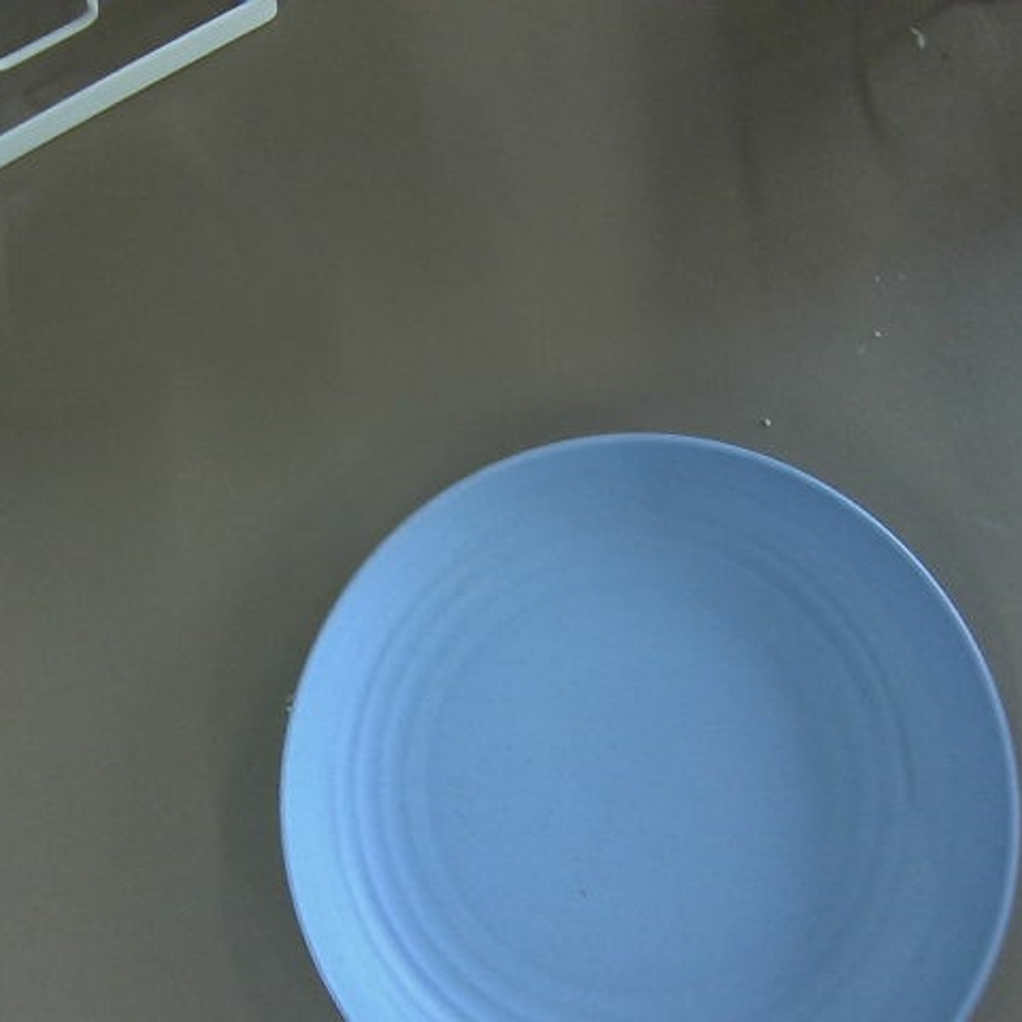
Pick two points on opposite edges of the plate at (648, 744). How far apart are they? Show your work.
Real size ≈ 22.7 cm
Edges: (288, 728), (1006, 728)
Apparent size = 1006 - 288 = 718 px
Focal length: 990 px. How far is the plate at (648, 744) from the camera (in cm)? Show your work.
Depth = focal length × real size / apparent size = 990 × 22.7 / 718 = 31.3 cm
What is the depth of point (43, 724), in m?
0.337
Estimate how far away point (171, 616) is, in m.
0.339
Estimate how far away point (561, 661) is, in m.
0.331
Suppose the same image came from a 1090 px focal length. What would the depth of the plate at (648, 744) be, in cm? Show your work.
Depth = focal length × real size / apparent size = 1090 × 22.7 / 718 = 34.5 cm
